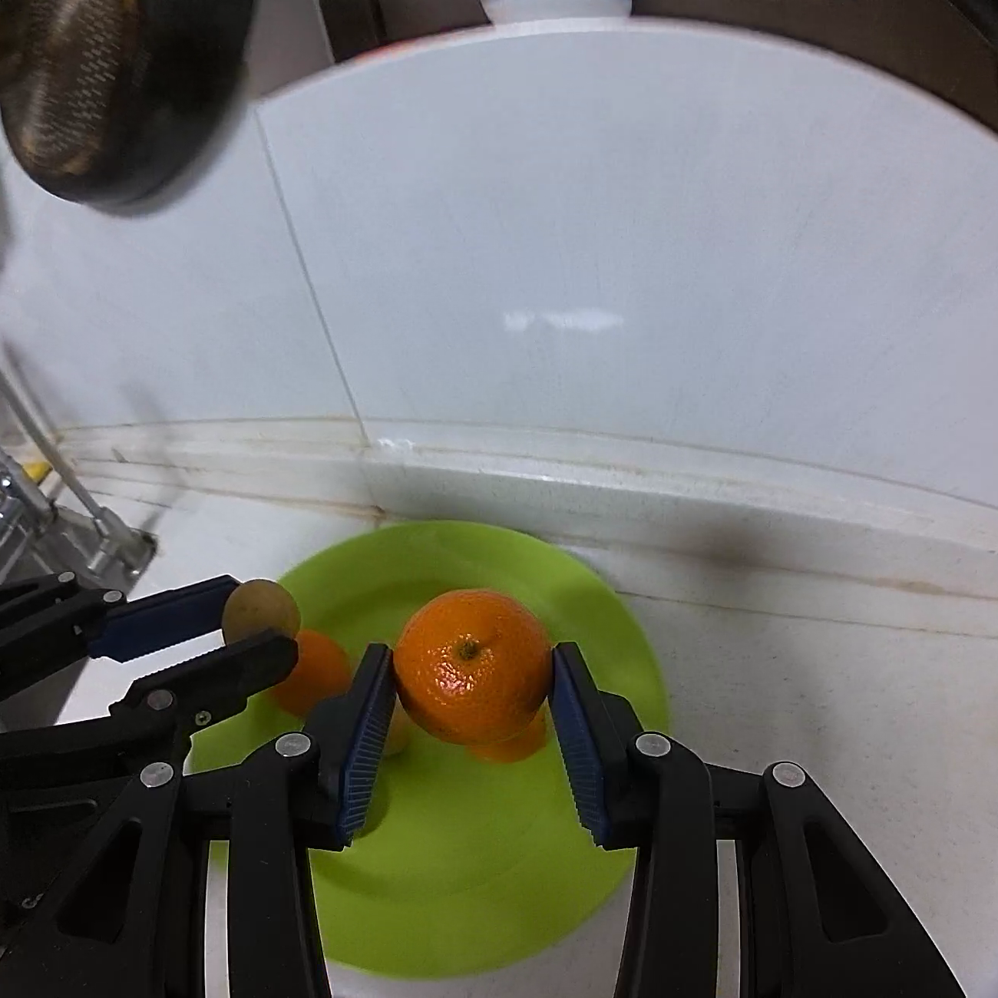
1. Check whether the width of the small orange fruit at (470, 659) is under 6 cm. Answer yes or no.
yes
